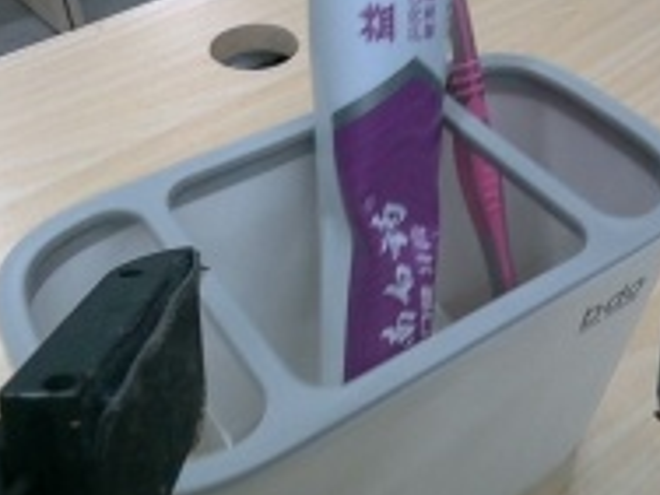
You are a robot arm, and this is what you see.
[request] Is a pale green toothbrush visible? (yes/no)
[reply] No.
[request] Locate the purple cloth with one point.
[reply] Can't see any purple cloth.
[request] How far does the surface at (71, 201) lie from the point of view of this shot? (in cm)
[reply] 34.3
